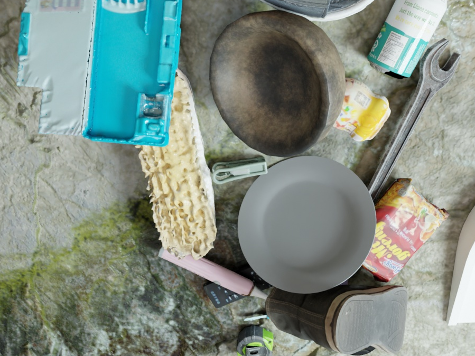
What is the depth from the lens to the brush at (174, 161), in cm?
63.2
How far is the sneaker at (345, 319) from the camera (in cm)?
66.5
